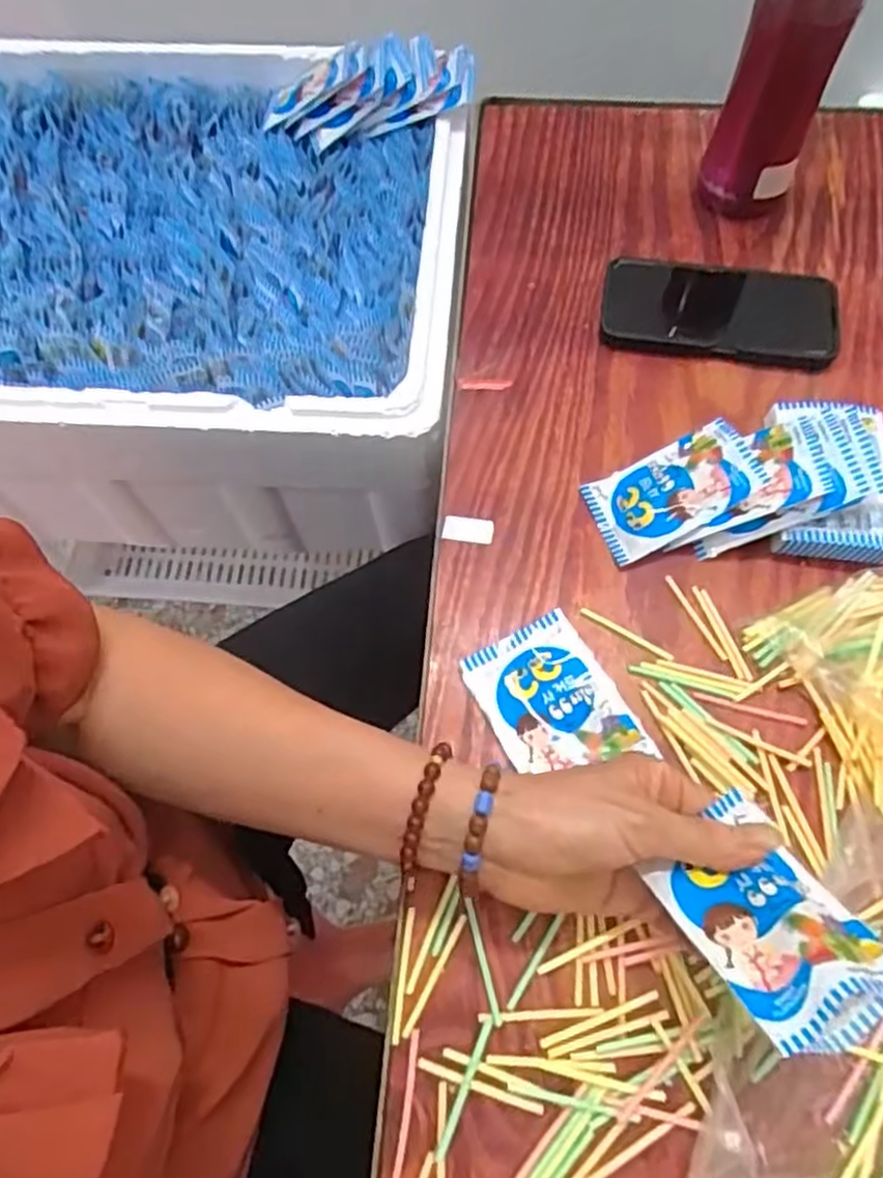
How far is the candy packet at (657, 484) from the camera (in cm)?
47.8
